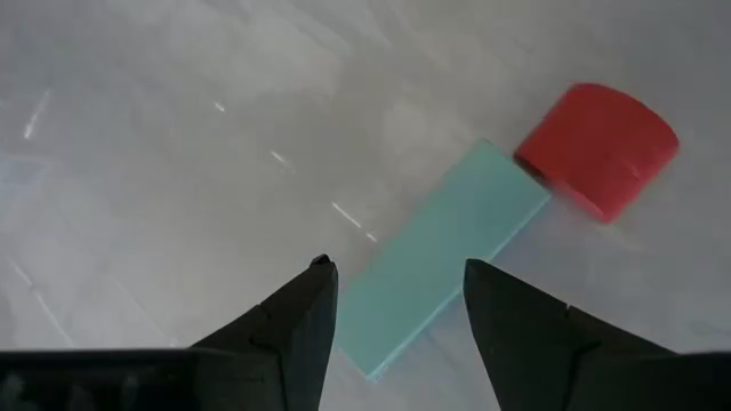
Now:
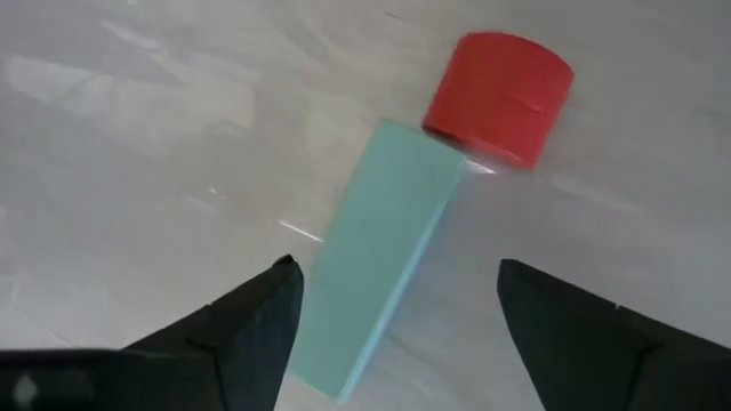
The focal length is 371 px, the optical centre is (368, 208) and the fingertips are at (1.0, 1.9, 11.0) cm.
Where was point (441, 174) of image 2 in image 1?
[520, 205]
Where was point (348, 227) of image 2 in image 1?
[415, 231]
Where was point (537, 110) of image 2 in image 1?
[634, 175]
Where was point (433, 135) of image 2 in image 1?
[522, 166]
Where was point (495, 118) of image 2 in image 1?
[590, 171]
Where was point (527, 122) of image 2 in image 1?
[618, 182]
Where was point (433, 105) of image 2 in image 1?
[529, 138]
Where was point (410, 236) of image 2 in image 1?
[475, 255]
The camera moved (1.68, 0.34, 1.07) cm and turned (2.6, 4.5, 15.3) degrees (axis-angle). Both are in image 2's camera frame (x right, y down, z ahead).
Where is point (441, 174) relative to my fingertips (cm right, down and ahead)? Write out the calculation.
In image 1: (520, 205)
Lens distortion: small
Corrected for the turn = (520, 205) rotated by (-2.6, -4.5, -15.3) degrees = (483, 186)
Parallax in x = 483 − 441 = 42 px
Pixels from centre = 483 − 368 = 115 px
Depth = (focal length × move right − pixels from centre × move ahead) / parallax = (371 × 1.68 − 115 × 1.07) / 42 = (623.28 − 123.05) / 42 = 500.23 / 42 = 11.9 cm
Right of the camera = (x − centre x) × depth / focal length = (441 − 368) × 11.9 / 371 = 2.3 cm
Down from the camera = (y − centre y) × depth / focal length = (174 − 208) × 11.9 / 371 = -1.1 cm
From the fingertips = (right, down, depth) − fingertips = (2.3, -1.1, 11.9) − (1.0, 1.9, 11.0) = (1.3, -3.0, 0.9) cm
Between the fingers? no
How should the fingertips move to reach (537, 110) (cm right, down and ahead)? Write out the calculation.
In image 1: (634, 175)
Lens distortion: small
Corrected for the turn = (634, 175) rotated by (-2.6, -4.5, -15.3) degrees = (576, 132)
Parallax in x = 576 − 537 = 39 px
Pixels from centre = 576 − 368 = 208 px
Depth = (focal length × move right − pixels from centre × move ahead) / parallax = (371 × 1.68 − 208 × 1.07) / 39 = (623.28 − 222.56) / 39 = 400.72 / 39 = 10.3 cm
Right of the camera = (x − centre x) × depth / focal length = (537 − 368) × 10.3 / 371 = 4.7 cm
Down from the camera = (y − centre y) × depth / focal length = (110 − 208) × 10.3 / 371 = -2.7 cm
From the fingertips = (right, down, depth) − fingertips = (4.7, -2.7, 10.3) − (1.0, 1.9, 11.0) = (3.7, -4.6, -0.7) cm
Between the fingers? no
